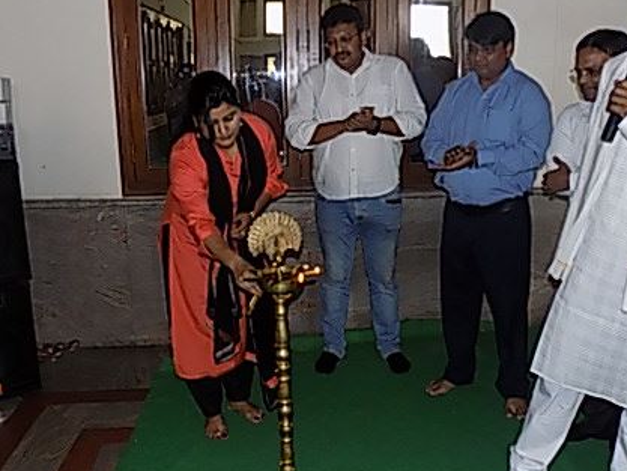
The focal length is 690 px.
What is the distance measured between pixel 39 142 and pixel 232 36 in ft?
3.72

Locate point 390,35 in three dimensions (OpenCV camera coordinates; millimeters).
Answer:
(402, -1048, 3586)

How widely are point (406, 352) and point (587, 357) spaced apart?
165 centimetres

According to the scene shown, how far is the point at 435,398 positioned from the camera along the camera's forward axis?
2974mm

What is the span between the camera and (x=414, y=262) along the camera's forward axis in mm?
3801

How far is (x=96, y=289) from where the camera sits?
3709 millimetres

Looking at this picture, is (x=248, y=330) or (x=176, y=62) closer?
(x=248, y=330)

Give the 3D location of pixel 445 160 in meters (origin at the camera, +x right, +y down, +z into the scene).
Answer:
(0.50, -0.28, 2.58)

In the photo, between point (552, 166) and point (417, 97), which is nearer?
point (417, 97)

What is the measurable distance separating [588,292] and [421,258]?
196 centimetres

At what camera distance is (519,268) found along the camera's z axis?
2.63 meters

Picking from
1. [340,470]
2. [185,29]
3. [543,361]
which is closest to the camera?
[543,361]

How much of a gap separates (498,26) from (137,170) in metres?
2.03

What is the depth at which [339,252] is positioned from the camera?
10.2 ft

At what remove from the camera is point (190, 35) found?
11.6 feet

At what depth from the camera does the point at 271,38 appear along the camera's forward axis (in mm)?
3566

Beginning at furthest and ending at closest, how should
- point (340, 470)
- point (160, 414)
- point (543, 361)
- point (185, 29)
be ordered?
point (185, 29), point (160, 414), point (340, 470), point (543, 361)

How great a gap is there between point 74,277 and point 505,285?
2267 mm

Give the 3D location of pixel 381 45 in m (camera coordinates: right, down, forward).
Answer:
(0.36, -1.00, 3.60)

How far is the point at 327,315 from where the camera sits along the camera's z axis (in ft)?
10.6

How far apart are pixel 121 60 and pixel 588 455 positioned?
110 inches

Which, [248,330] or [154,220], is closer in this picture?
[248,330]

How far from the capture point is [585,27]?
143 inches
